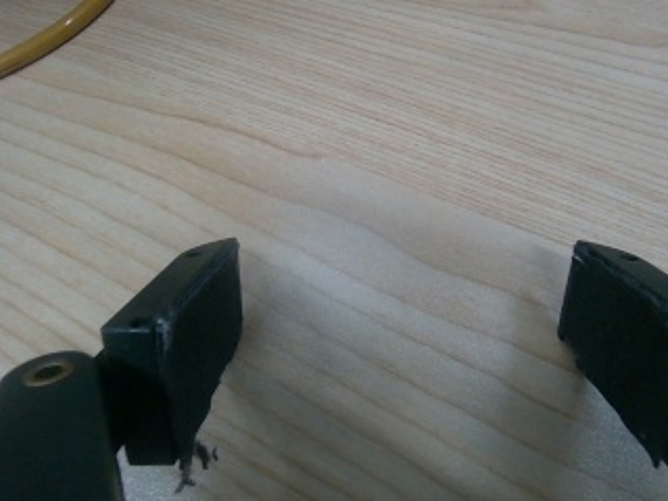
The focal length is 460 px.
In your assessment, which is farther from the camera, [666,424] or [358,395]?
[358,395]

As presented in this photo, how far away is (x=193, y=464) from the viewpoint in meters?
0.094

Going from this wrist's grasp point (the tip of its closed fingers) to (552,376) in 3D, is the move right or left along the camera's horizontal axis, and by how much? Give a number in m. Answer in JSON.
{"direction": "right", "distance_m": 0.034}

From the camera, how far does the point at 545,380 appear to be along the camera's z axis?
0.099 metres

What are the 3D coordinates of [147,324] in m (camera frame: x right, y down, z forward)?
(-0.025, 0.010, 0.062)

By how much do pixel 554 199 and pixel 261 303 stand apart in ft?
0.270

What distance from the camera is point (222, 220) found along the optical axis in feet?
0.398

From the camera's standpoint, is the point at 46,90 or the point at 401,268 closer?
the point at 401,268

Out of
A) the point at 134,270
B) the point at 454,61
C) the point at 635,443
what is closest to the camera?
the point at 635,443

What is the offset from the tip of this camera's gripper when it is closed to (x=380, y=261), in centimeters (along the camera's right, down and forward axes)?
(-0.2, -0.4, 0.2)

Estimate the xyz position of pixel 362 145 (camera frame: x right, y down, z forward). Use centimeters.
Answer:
(0.8, -3.1, 13.1)

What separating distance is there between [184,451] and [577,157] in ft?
0.404

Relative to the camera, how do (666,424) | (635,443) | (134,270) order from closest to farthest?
(666,424), (635,443), (134,270)

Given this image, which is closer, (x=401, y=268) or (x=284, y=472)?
(x=284, y=472)

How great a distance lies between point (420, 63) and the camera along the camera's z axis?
0.146 metres

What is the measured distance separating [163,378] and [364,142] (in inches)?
3.56

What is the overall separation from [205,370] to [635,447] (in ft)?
0.290

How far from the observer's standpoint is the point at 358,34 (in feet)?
0.503

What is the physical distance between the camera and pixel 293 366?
0.337 ft

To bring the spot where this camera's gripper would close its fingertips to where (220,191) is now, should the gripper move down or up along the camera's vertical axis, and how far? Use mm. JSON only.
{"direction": "up", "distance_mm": 23}

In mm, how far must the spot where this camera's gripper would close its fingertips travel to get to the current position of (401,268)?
4

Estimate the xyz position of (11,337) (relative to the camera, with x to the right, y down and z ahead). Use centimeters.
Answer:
(-7.5, 2.0, 10.9)

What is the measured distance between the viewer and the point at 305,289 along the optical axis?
0.366 feet

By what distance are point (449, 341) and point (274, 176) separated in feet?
0.212

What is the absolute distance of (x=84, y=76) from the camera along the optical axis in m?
0.149

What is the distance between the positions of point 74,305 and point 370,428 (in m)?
0.076

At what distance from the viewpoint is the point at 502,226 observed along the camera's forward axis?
0.385 ft
